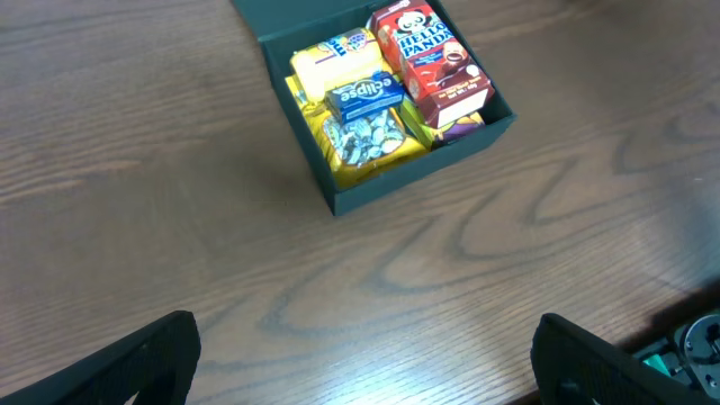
Question: The red carton at (446, 80) — depth? Round it. Reply in plain English.
Answer: That's 14 inches.

Question: Operator question: how far should I jog the arm left/right and up/down to center on the red carton at (446, 80)? Round it. Reply in plain English.
Answer: Move 3 inches right and 1 inch up.

